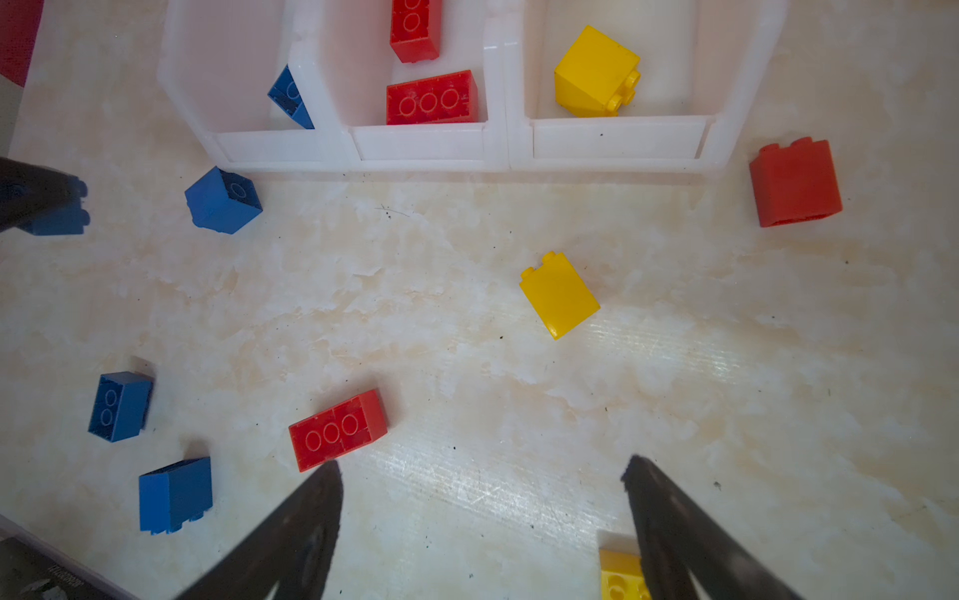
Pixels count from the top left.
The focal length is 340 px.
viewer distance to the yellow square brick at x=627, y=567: 19 centimeters
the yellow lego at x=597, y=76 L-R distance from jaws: Right: 7 centimeters
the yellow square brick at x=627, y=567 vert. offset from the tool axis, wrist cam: Down: 13 centimeters
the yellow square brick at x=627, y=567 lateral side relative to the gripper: Right
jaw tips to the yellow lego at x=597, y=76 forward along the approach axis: 17 centimeters
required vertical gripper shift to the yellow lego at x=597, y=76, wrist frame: Up: 10 centimeters
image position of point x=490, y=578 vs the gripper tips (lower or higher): Lower
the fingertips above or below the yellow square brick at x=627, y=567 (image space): Above
